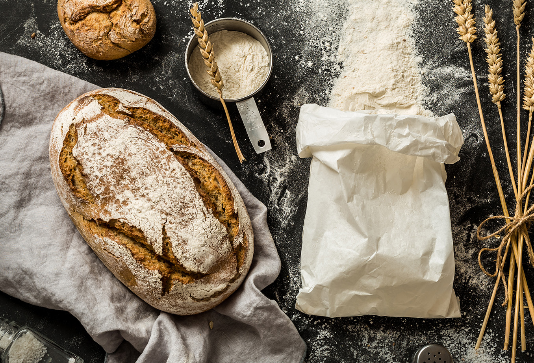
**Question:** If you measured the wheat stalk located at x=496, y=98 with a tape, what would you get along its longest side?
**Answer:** around 0.374 m

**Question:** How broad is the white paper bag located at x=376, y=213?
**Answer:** around 0.147 m

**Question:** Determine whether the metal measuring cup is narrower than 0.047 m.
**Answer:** no

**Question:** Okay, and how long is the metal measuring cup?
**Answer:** around 0.150 m

